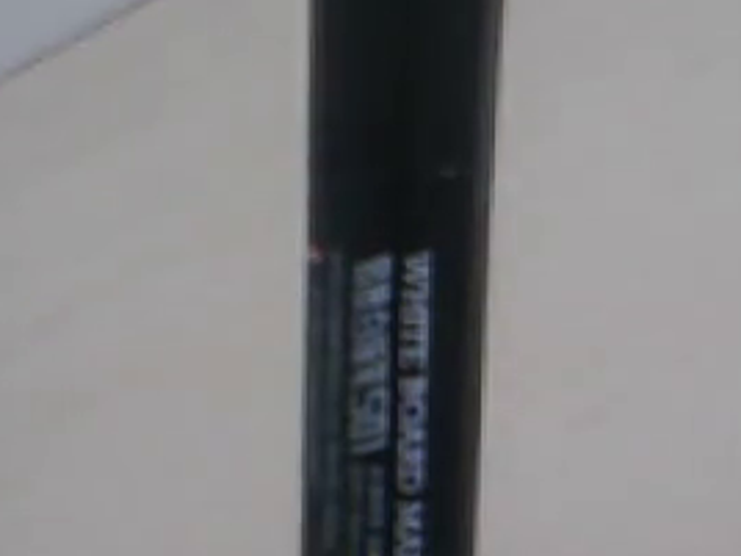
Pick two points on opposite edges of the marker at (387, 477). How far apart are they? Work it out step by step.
True size ≈ 1.3 cm
Opposite edges: (305, 475), (474, 480)
Size in the image = √((474 - 305)² + (480 - 475)²) = 169 px
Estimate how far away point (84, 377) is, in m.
0.484
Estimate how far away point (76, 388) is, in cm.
48.4
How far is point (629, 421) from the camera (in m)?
0.430
